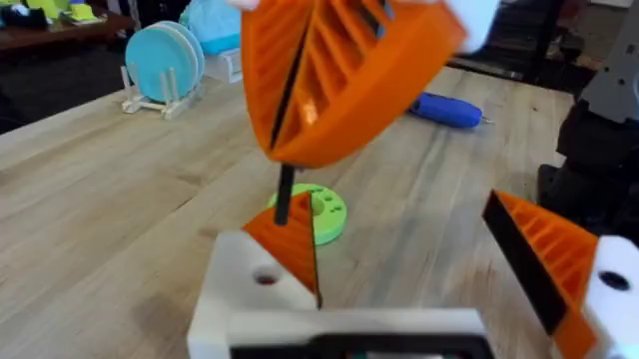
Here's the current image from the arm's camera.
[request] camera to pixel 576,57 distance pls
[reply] 1532 millimeters
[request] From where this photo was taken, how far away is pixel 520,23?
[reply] 1545 millimeters
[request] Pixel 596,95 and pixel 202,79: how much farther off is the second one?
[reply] 372 millimeters
